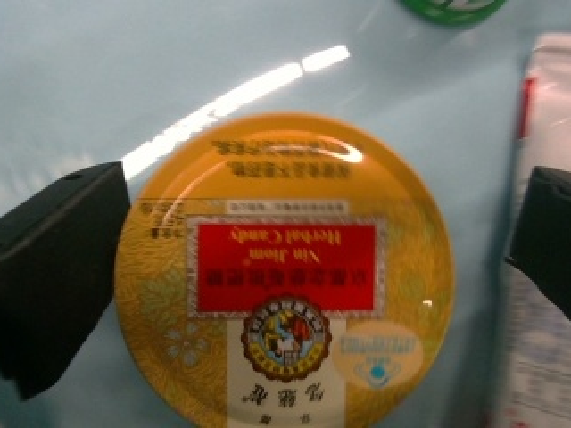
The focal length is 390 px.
Q: Estimate the distance from the camera to the yellow candy tin at pixel [286, 275].
A: 7.7 cm.
Q: Which is farther away in this picture, the point at [520, 375] or the point at [56, 286]?
A: The point at [520, 375].
Q: Quick one: depth of the point at [389, 138]?
A: 10.4 cm.
Q: I'm checking: the point at [150, 138] further than 4.3 cm from the camera?
A: Yes.
Q: What's the depth to the point at [339, 170]?
A: 7.8 cm.
